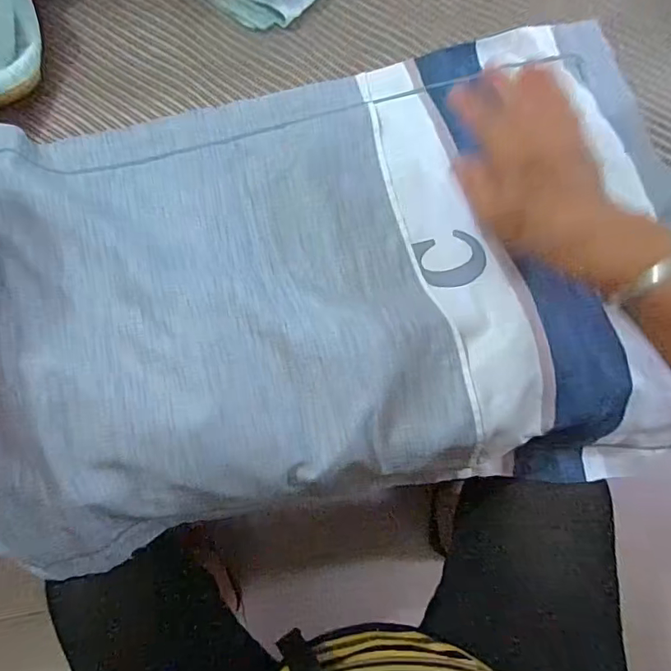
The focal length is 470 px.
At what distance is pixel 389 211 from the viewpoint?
43.8 cm

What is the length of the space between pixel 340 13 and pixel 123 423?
453mm

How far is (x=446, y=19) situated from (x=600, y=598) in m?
0.586

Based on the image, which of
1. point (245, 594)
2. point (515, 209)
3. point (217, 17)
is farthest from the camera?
point (245, 594)

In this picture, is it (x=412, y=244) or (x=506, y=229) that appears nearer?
(x=506, y=229)

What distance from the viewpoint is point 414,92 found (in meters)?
0.472

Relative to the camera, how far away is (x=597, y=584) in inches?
18.75

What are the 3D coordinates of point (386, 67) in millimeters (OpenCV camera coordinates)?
(44, -257, 477)

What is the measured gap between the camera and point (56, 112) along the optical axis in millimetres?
422

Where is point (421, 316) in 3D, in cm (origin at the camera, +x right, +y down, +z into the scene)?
(6.5, -1.4, 39.3)

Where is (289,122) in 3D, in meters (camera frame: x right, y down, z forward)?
(-0.047, -0.198, 0.447)

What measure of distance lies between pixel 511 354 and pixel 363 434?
0.432 ft

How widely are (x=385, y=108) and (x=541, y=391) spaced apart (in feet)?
0.952

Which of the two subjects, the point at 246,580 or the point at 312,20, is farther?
the point at 246,580

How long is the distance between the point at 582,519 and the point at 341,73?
1.626 feet

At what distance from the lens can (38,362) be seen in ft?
1.007

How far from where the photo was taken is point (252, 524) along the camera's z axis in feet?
2.654

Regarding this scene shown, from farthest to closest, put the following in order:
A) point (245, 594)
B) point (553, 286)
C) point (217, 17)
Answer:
point (245, 594) → point (217, 17) → point (553, 286)

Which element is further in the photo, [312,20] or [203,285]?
[312,20]

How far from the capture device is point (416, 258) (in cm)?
42.9

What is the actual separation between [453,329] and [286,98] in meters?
0.270

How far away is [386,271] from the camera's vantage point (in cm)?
42.0

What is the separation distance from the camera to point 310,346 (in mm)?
362
